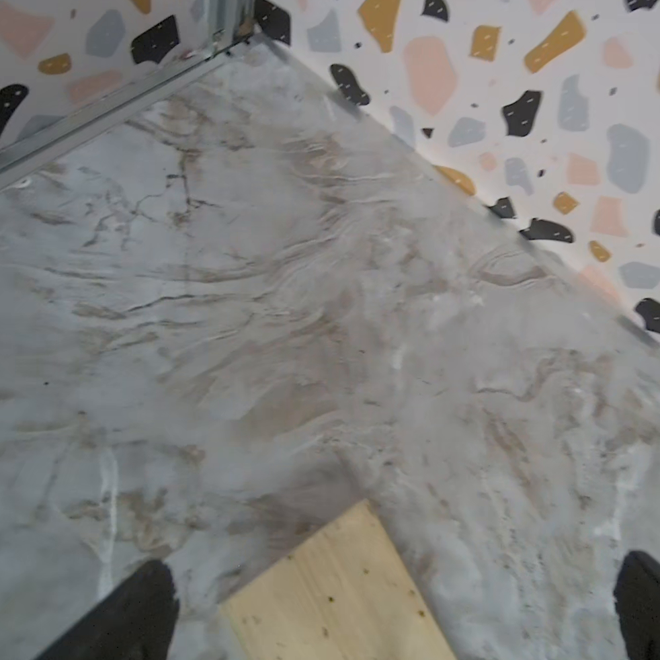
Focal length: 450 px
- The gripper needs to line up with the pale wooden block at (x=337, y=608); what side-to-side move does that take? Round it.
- It's 3 centimetres left.
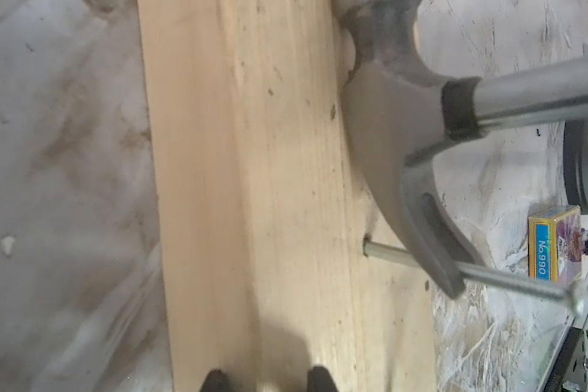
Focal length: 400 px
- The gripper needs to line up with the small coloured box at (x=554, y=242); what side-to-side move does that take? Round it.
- It's 23 centimetres right.
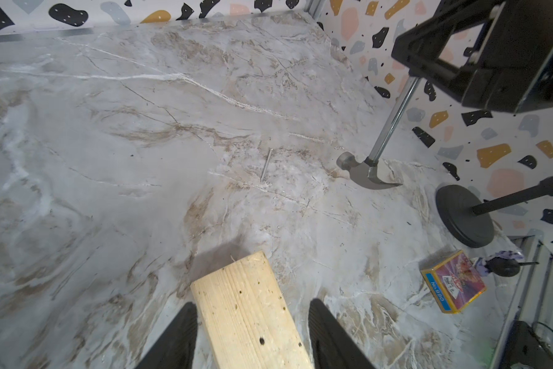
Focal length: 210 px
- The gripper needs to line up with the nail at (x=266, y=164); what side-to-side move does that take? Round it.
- It's 2 centimetres right.
